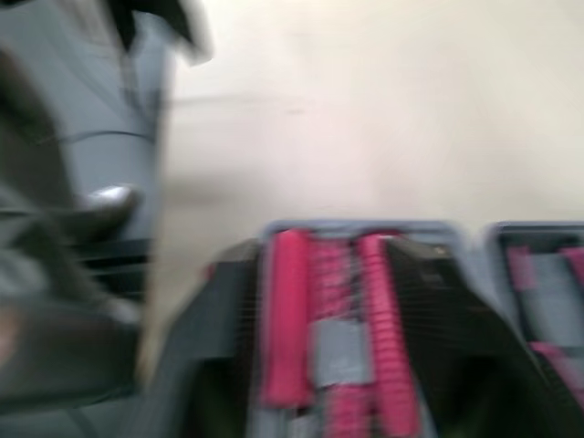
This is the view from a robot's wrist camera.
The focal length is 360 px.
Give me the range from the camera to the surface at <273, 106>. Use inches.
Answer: 11.6 inches
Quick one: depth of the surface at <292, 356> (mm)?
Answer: 176 millimeters
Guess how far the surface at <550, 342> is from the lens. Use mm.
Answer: 180 millimeters
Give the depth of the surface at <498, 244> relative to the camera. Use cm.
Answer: 20.6 centimeters
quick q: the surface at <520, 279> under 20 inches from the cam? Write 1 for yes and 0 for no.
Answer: 1
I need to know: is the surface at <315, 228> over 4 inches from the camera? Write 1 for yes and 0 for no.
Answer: 1
